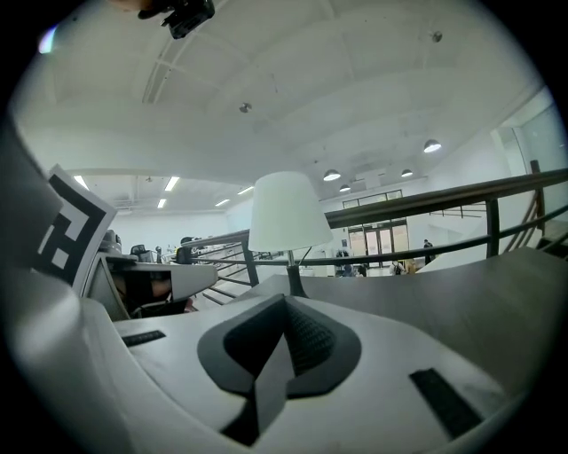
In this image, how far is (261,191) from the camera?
0.945 feet

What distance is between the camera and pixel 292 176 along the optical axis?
276mm

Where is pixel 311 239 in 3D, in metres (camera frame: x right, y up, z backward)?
(0.051, -0.025, -0.247)

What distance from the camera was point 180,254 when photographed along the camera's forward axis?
182.3cm

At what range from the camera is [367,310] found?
29.6cm

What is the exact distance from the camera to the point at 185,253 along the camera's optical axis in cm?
185.2

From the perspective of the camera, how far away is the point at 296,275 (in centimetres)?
33.5

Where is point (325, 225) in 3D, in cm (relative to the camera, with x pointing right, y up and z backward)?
(8.3, 0.2, -26.7)

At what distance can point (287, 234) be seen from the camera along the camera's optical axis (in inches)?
9.88

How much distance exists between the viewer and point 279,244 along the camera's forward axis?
0.820 ft

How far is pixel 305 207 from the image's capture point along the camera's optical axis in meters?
0.26
